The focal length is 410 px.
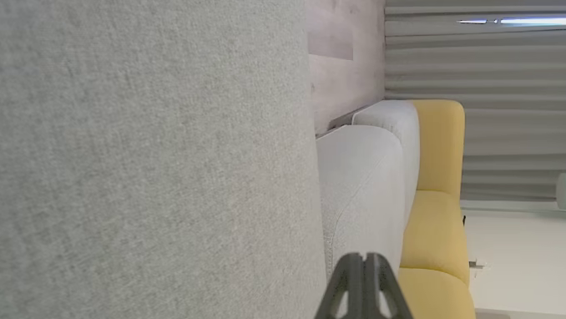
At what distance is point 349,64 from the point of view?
2.204 metres

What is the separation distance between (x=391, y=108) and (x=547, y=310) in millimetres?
1275

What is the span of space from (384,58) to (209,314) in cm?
350.5

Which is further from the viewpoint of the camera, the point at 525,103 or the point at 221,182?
the point at 525,103

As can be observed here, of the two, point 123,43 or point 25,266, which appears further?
point 123,43

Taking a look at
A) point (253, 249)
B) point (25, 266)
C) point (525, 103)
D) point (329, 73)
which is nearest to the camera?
point (25, 266)

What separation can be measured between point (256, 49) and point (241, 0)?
29mm

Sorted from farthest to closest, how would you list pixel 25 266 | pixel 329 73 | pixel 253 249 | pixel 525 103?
1. pixel 525 103
2. pixel 329 73
3. pixel 253 249
4. pixel 25 266

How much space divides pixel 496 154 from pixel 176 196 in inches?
144.50

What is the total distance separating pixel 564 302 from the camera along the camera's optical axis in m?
1.718

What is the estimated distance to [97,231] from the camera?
0.145m

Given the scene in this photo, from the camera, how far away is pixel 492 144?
3.328m

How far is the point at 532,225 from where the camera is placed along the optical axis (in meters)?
2.749

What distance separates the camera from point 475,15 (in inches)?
127.08

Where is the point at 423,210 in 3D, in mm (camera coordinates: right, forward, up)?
(825, 2300, -286)

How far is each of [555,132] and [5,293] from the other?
3828mm

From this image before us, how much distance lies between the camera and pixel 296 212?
32.4 cm

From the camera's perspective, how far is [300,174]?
1.110 feet

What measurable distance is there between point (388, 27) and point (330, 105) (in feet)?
6.415

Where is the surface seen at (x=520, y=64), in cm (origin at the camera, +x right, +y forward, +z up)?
(190.4, 315.7, 78.8)

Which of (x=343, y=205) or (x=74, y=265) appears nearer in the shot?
(x=74, y=265)

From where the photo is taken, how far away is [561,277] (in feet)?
6.445

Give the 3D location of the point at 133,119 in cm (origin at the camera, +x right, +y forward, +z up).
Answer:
(-5.4, 16.5, 1.3)
